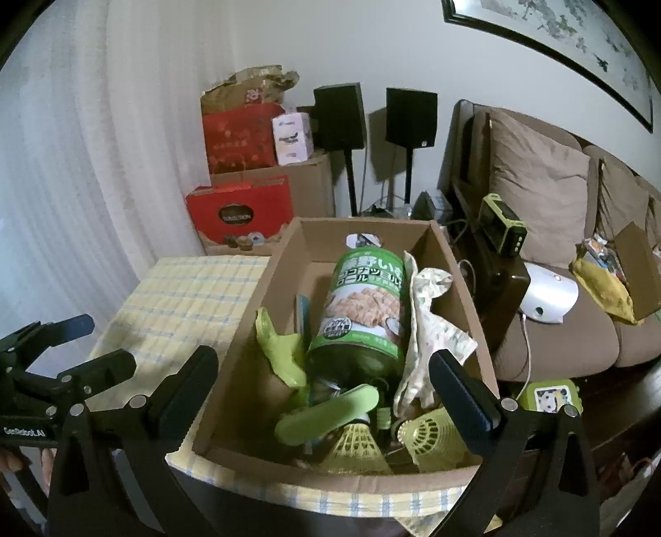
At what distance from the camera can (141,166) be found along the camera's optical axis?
0.449 m

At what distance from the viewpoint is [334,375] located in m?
0.252

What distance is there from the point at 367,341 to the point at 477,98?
1136 mm

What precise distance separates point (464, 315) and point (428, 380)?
77 millimetres

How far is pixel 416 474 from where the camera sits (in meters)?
0.122

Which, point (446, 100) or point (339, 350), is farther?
point (446, 100)

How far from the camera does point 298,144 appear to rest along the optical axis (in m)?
0.718

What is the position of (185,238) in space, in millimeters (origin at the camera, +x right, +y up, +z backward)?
(-405, 85, -631)

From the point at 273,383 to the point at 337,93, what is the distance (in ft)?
2.528

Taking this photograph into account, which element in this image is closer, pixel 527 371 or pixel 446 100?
pixel 527 371

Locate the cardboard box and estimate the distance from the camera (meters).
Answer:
(256, 331), 0.247 meters

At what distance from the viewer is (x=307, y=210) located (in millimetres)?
804

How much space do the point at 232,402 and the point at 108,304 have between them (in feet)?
1.887

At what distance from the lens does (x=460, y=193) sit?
80.4cm

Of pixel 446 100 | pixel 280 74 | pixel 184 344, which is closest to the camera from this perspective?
pixel 184 344

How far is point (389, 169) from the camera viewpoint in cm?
106.2

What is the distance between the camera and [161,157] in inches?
19.26

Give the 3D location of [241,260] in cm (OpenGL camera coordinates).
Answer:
(-17.6, 1.6, -48.6)
